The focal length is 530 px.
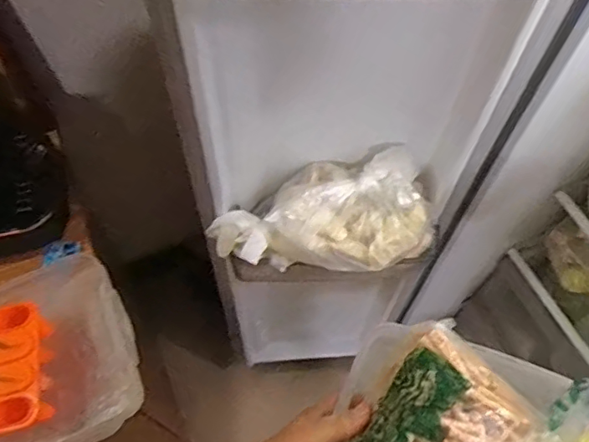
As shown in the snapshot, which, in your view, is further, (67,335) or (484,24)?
(67,335)

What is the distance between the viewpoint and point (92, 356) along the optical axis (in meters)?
0.665

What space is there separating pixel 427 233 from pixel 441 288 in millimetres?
450

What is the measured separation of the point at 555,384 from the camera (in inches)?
16.45

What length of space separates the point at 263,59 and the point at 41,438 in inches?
19.42

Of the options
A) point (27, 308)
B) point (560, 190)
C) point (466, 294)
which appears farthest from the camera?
point (466, 294)

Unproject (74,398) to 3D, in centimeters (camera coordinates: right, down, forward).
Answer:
(-25.9, 21.1, 64.7)

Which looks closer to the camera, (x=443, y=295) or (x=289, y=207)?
(x=289, y=207)

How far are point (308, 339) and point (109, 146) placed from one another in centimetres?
65.2

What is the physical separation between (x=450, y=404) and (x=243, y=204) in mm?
416

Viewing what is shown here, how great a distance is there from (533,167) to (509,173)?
35 mm

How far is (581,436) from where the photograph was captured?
1.291 feet

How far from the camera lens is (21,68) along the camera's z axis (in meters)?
0.842

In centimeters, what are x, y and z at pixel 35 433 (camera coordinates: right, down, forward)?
(-29.7, 24.4, 63.2)

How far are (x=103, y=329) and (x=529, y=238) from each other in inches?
29.89

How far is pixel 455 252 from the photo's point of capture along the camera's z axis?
0.997 metres

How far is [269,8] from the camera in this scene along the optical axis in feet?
1.622

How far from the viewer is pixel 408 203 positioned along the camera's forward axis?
25.66 inches

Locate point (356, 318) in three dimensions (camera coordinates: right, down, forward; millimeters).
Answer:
(160, 248, 1350)

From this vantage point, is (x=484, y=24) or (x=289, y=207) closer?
(x=484, y=24)

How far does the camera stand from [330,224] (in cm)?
64.9

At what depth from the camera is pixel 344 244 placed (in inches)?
25.69

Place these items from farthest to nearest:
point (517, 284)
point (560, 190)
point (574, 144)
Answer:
point (517, 284) → point (560, 190) → point (574, 144)
